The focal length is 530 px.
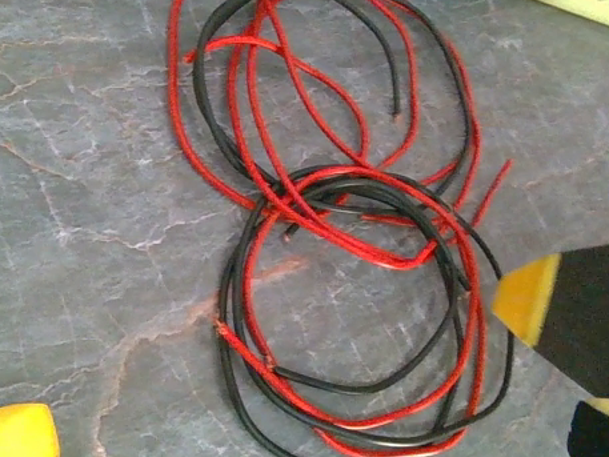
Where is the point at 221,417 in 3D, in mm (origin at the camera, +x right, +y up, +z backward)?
(-28, -64, -177)

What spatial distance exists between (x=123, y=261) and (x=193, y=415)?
5.6cm

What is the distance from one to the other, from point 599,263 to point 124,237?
0.161 metres

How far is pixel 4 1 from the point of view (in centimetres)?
18.4

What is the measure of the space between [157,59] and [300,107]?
64mm

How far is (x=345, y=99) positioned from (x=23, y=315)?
16.1 cm

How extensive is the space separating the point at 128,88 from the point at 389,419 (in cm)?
16.1

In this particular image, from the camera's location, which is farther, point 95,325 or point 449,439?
point 449,439

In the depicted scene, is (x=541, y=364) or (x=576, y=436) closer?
(x=576, y=436)

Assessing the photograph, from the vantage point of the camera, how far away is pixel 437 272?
24.4cm

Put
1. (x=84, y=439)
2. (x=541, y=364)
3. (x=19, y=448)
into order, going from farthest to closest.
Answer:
(x=541, y=364), (x=84, y=439), (x=19, y=448)

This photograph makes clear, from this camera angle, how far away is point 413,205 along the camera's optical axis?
235 mm

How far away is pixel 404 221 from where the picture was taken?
24.1cm

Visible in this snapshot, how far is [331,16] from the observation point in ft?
0.862

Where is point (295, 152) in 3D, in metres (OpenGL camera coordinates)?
(-0.004, 0.033, -0.226)

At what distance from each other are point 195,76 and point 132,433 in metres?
0.129

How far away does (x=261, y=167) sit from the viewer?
8.47 inches

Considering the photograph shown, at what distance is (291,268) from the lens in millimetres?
208

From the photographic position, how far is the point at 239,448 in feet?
0.579

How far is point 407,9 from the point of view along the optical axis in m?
0.287

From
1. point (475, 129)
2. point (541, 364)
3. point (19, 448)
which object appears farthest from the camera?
point (475, 129)

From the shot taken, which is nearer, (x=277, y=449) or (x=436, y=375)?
(x=277, y=449)

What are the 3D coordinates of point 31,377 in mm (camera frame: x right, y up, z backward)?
(-81, -44, -154)
